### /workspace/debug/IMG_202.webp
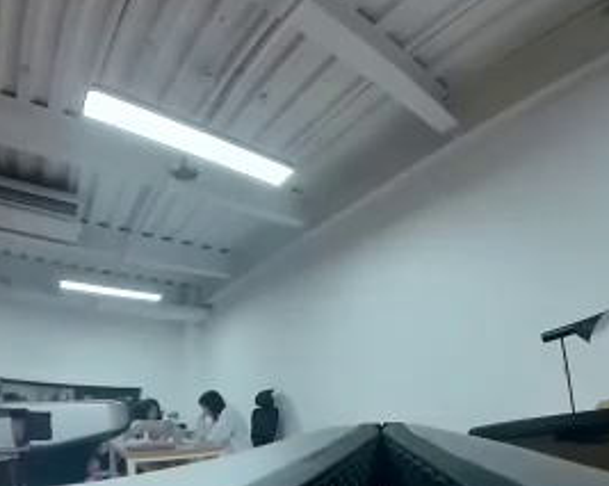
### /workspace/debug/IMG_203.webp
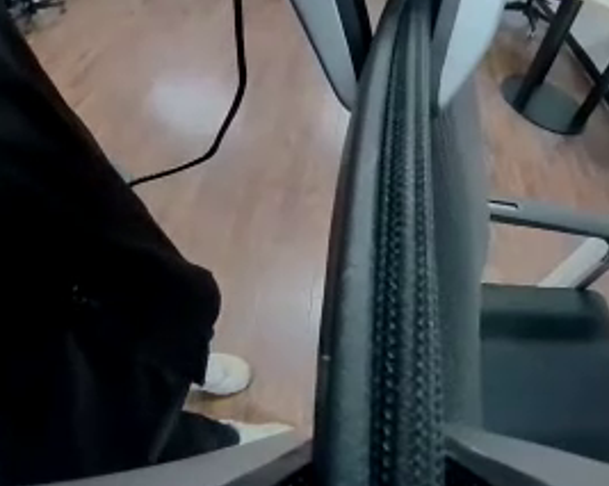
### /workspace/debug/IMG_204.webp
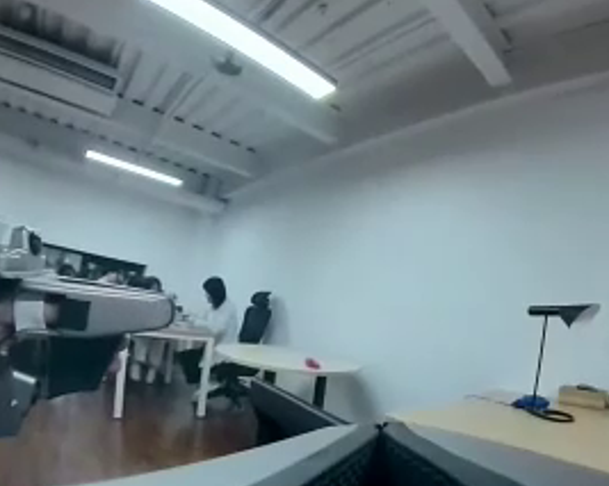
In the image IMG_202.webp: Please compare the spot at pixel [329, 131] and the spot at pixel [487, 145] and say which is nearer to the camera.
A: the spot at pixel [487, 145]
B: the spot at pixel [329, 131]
A
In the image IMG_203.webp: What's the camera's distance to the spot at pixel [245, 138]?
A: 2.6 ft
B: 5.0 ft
B
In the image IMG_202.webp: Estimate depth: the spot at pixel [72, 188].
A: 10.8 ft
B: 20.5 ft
A
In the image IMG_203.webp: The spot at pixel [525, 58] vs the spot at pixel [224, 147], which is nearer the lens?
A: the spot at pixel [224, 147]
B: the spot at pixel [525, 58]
A
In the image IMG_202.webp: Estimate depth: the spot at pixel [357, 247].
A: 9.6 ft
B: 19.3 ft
A
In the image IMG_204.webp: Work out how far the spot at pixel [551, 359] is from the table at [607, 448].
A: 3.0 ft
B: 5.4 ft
A
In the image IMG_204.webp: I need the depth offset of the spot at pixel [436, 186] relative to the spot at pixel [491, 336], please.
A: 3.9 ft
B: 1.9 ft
B
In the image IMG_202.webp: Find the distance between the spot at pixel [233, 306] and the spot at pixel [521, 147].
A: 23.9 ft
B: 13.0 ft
B
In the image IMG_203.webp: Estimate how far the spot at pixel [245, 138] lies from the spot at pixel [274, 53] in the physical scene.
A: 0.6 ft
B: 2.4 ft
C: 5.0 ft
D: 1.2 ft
B
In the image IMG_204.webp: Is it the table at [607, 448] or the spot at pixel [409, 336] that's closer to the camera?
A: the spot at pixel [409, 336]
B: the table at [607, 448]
B
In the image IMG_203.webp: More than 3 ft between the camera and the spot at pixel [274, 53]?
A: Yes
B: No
A
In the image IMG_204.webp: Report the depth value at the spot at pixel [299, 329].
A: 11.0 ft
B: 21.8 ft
A
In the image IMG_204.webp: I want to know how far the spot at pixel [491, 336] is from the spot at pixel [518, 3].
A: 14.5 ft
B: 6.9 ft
B
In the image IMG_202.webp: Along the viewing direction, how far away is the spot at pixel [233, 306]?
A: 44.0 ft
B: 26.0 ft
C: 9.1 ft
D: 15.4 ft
D
